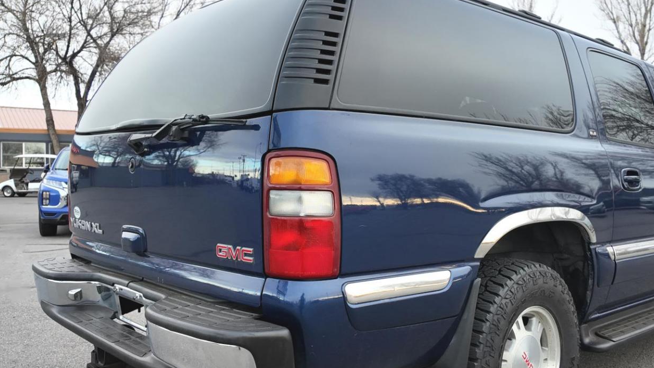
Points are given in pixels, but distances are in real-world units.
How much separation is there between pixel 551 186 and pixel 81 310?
2131mm

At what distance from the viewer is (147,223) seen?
2.36 metres

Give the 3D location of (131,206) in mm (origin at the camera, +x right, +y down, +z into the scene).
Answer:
(-800, 93, 2448)

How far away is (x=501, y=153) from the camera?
2.25 meters

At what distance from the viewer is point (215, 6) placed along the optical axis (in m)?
2.81

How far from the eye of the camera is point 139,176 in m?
2.38

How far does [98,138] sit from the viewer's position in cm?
278

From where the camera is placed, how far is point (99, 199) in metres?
2.71

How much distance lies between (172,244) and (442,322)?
105 centimetres

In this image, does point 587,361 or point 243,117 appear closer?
point 243,117

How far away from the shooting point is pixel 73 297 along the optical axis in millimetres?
2660

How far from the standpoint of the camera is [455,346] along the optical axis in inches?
81.4

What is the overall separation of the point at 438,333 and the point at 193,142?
1.11 meters

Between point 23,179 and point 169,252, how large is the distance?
28.0 meters

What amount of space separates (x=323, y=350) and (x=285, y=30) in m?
1.10

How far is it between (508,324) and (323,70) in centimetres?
120

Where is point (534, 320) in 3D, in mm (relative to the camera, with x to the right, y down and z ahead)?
(904, 595, 2443)

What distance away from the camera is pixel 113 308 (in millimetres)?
2549

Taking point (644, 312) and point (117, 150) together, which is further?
point (644, 312)

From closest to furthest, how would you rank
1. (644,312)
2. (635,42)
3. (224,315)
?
(224,315) → (644,312) → (635,42)

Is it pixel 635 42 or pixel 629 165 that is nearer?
pixel 629 165

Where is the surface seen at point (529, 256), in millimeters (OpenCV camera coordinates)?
(945, 338, 2622)

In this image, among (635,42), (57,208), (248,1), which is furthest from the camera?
(635,42)
